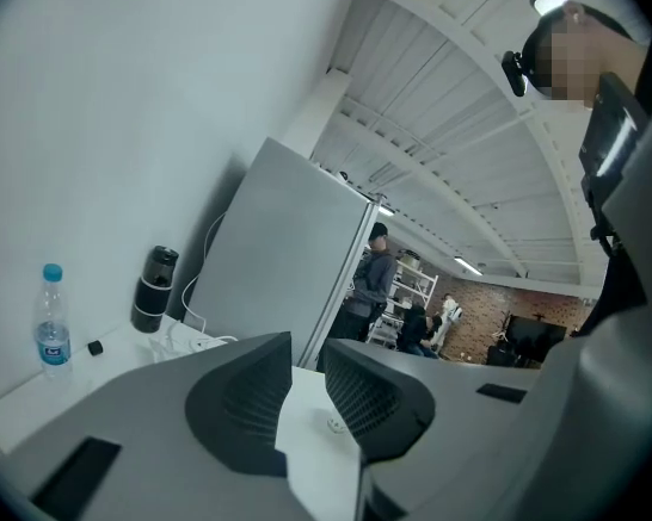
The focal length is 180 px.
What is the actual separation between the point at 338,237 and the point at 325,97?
4.644 feet

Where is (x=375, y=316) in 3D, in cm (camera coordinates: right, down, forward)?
(43.5, 49.5, 154.6)

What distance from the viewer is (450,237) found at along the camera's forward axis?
381.2 centimetres

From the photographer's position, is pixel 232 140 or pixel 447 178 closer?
pixel 232 140

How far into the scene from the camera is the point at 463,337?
3726mm

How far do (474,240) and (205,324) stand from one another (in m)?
4.645

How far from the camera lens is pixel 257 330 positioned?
0.647 m

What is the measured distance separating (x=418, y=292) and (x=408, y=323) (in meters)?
1.346

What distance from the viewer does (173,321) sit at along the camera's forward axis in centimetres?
49.4

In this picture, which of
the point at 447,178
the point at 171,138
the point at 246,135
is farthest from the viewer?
the point at 447,178

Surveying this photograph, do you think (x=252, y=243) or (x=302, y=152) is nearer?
(x=252, y=243)

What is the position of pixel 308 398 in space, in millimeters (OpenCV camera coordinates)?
(-47, 438, 498)

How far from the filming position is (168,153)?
0.279m

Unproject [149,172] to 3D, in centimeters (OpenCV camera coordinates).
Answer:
(-37.1, -18.0, 25.3)

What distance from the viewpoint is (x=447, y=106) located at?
1195 millimetres

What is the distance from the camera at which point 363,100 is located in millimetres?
1534

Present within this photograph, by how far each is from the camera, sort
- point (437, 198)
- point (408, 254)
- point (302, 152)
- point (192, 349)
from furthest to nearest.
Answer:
point (408, 254) > point (437, 198) > point (302, 152) > point (192, 349)

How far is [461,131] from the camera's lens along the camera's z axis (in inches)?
54.20

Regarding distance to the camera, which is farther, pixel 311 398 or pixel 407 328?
pixel 407 328

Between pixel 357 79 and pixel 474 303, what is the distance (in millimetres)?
5102

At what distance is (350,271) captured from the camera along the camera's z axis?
755 mm

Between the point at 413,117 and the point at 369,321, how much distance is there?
2.134 meters

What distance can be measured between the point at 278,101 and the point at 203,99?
613 mm
